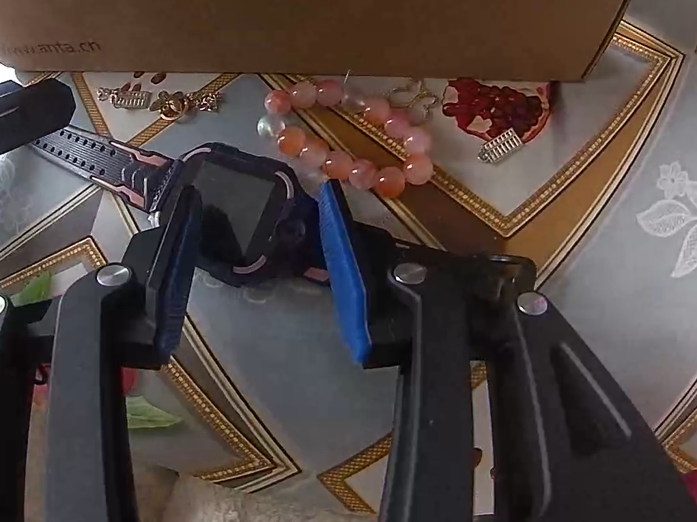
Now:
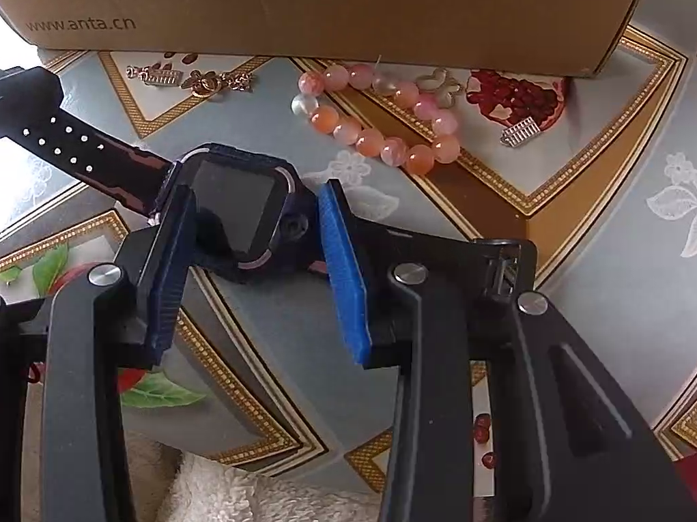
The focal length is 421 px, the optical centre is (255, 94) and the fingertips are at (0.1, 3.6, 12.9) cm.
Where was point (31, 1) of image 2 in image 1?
out of view
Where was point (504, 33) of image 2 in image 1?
[482, 43]
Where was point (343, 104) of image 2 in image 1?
[311, 122]
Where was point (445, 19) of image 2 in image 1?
[416, 32]
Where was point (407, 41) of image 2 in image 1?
[374, 55]
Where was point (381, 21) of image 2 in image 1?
[347, 37]
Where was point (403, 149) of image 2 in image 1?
[372, 171]
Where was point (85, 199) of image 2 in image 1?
[67, 225]
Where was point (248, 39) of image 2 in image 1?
[211, 59]
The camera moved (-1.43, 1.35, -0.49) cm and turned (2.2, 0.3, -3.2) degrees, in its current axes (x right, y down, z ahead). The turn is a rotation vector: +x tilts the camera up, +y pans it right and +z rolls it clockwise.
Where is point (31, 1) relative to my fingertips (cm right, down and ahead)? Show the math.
In image 1: out of view, so can't triangulate
Depth by eye ~ 18.6 cm
Right of the camera ~ -11.3 cm
Down from the camera ~ -4.7 cm
Offset = (right, down, depth) - fingertips = (-11.3, -4.7, 18.6) - (0.1, 3.6, 12.9) = (-11.4, -8.3, 5.7) cm
Between the fingers? no
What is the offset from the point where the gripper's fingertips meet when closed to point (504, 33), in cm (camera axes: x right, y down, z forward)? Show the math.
In image 1: (482, 43)
Lens distortion: too large to triangulate
Depth by eye ~ 13.2 cm
Right of the camera ~ 9.0 cm
Down from the camera ~ -2.2 cm
Offset = (right, down, depth) - fingertips = (9.0, -2.2, 13.2) - (0.1, 3.6, 12.9) = (8.9, -5.8, 0.3) cm
Between the fingers? no
